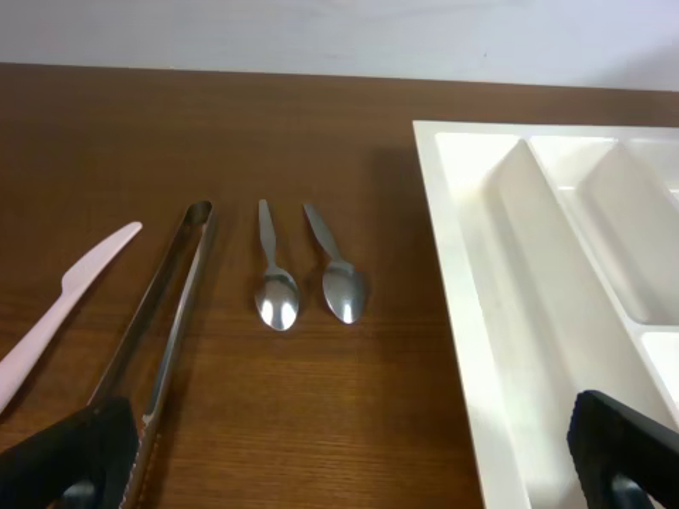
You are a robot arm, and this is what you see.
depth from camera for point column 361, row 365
about 27.0 cm

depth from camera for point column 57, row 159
about 43.1 cm

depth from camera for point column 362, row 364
about 27.0 cm

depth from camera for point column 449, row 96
about 54.4 cm

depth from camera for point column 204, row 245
about 33.7 cm

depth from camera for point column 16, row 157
about 43.2 cm

